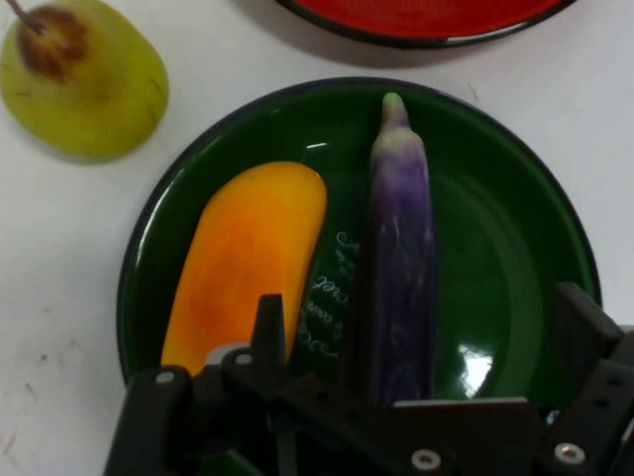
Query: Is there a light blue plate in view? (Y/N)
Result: N
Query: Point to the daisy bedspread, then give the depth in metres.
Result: no daisy bedspread in view
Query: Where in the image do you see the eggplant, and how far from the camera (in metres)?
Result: (401, 268), 0.266 meters
